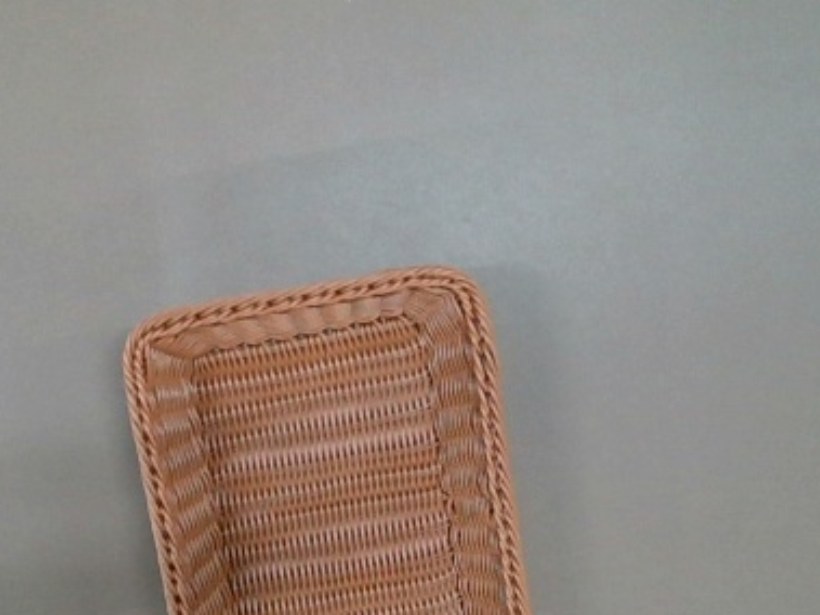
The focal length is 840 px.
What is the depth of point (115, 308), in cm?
60.9
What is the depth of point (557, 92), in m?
0.59
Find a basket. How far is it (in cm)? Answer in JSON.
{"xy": [319, 438], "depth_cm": 62.0}
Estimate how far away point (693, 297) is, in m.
0.61
